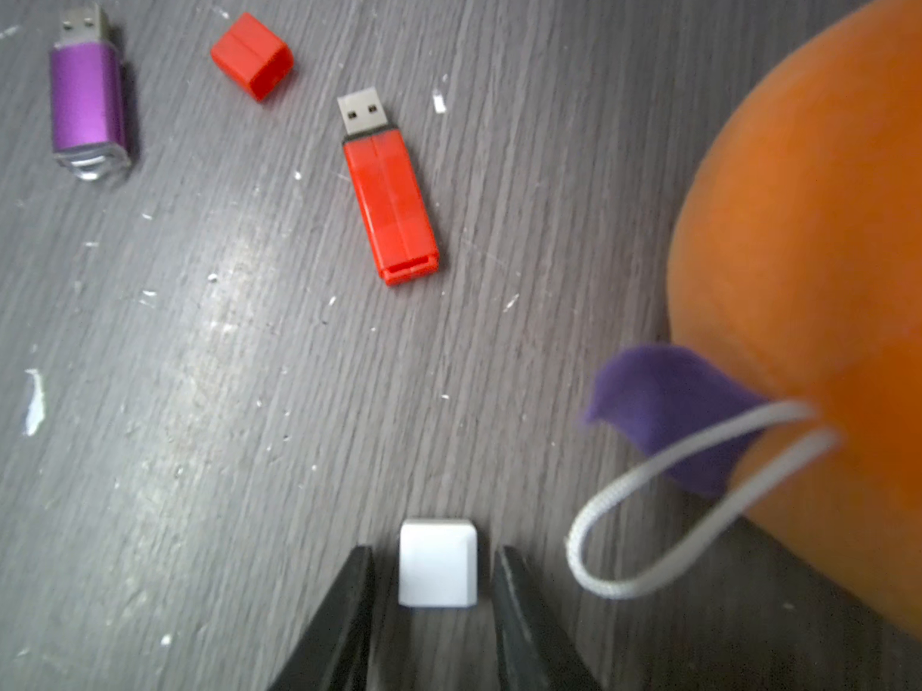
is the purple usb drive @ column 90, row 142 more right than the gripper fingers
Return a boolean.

false

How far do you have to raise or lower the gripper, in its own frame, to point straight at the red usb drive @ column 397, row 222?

up by 6.5 centimetres

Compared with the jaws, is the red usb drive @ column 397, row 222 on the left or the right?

left

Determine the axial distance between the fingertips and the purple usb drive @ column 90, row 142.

5.8 centimetres

